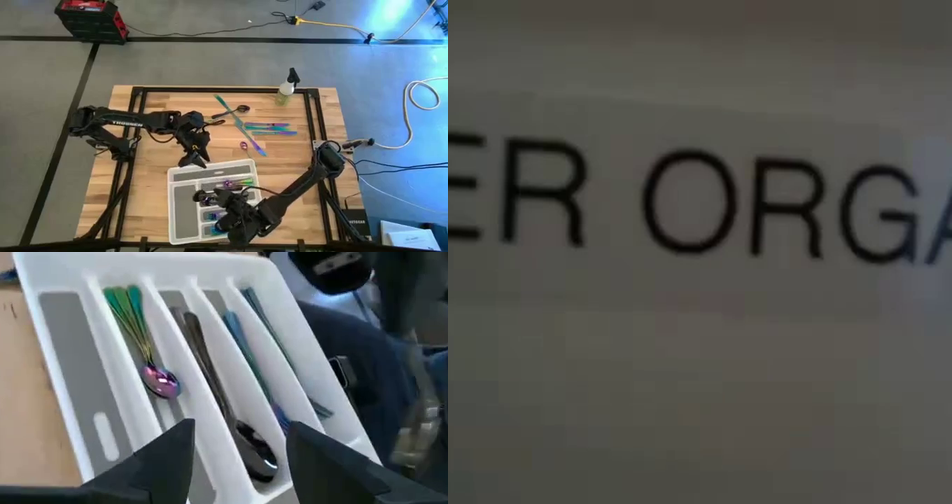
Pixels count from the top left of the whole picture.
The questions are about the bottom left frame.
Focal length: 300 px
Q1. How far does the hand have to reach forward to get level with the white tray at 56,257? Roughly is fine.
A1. 18 cm

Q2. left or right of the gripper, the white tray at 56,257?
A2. Left

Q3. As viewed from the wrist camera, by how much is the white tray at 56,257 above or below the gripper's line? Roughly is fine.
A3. Up by 7 cm

